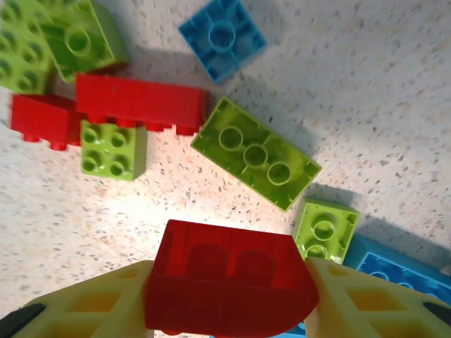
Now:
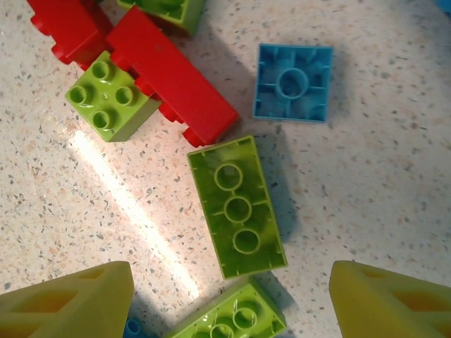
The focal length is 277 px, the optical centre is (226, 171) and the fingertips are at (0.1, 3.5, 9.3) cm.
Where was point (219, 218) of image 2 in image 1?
[250, 173]
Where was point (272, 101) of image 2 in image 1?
[221, 61]
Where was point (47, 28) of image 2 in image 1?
[36, 136]
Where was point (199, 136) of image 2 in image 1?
[188, 126]
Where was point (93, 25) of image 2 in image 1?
[61, 110]
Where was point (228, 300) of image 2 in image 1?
[301, 226]
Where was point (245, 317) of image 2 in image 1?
[324, 229]
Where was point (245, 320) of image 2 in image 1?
[326, 231]
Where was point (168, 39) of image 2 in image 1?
[115, 77]
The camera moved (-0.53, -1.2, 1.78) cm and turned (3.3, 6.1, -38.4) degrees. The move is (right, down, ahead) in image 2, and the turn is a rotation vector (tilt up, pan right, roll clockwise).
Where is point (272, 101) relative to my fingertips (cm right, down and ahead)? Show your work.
In image 1: (221, 61)
Lens distortion: small
Corrected for the turn = (221, 61) rotated by (-3.3, -6.1, 38.4) degrees = (257, 89)
Disparity in x = 257 − 272 = -15 px
Pixels from centre = 257 − 226 = 31 px
Depth = (focal length × move right − pixels from centre × move ahead) / disparity = (277 × (-0.53) − 31 × 1.78) / (-15) = (-146.81 − 55.18) / (-15) = -201.99 / (-15) = 13.5 cm
Right of the camera = (x − centre x) × depth / focal length = (272 − 226) × 13.5 / 277 = 2.2 cm
Down from the camera = (y − centre y) × depth / focal length = (101 − 171) × 13.5 / 277 = -3.4 cm
From the fingertips = (right, down, depth) − fingertips = (2.2, -3.4, 13.5) − (0.1, 3.5, 9.3) = (2.1, -6.9, 4.2) cm
Would the fingertips close on that exact spot? no
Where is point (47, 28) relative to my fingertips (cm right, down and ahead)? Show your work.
In image 1: (36, 136)
Lens distortion: small
Corrected for the turn = (36, 136) rotated by (-3.3, -6.1, 38.4) degrees = (59, 23)
Disparity in x = 59 − 47 = 12 px
Pixels from centre = 59 − 226 = -167 px
Depth = (focal length × move right − pixels from centre × move ahead) / disparity = (277 × (-0.53) − (-167) × 1.78) / 12 = (-146.81 − (-297.26)) / 12 = 150.45 / 12 = 12.5 cm
Right of the camera ≈ -8.2 cm
Down from the camera ≈ -6.6 cm
From the fingertips = (right, down, depth) − fingertips = (-8.2, -6.6, 12.5) − (0.1, 3.5, 9.3) = (-8.3, -10.1, 3.2) cm
Would the fingertips close on that exact spot? no
